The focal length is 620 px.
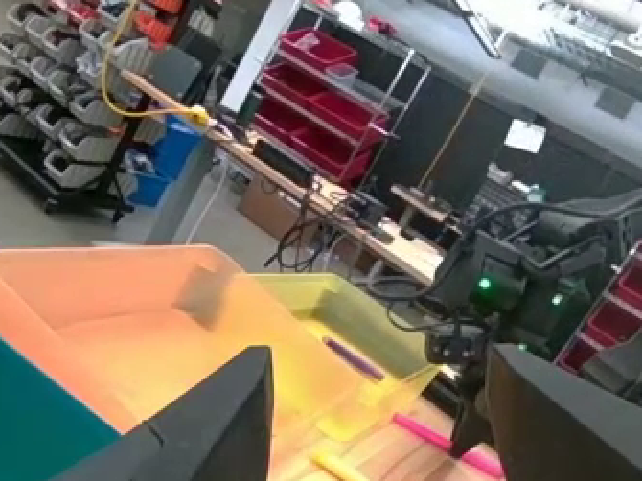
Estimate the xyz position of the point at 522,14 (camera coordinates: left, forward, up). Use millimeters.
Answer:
(-1632, 5079, 1828)

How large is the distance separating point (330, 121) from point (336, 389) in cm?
477.8

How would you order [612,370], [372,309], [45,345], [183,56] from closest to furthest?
[45,345], [612,370], [372,309], [183,56]

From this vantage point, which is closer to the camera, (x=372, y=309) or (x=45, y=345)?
(x=45, y=345)

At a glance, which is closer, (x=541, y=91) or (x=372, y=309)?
(x=372, y=309)

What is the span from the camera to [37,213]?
9.658ft

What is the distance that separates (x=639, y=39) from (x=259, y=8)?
10.064ft

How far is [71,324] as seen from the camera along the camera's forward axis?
46.2 cm

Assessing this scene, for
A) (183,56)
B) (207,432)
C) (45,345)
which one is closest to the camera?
(207,432)

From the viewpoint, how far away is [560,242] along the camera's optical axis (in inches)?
23.36

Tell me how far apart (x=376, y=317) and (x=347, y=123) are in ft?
14.594

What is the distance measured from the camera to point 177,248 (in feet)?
1.711

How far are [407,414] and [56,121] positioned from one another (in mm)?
2846

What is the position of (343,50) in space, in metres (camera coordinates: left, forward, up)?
(-0.195, 5.281, 1.586)

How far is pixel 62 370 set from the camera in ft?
1.095

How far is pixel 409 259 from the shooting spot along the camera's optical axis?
213.0 cm

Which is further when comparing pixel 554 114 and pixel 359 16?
pixel 359 16

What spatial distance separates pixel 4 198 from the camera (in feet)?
9.539

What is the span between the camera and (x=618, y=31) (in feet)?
15.400

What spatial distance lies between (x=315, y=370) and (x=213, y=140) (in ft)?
6.774

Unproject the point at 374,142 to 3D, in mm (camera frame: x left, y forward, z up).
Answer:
(-445, 5177, 803)

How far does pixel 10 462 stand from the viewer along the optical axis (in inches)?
12.62

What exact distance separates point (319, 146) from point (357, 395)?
4.837 meters
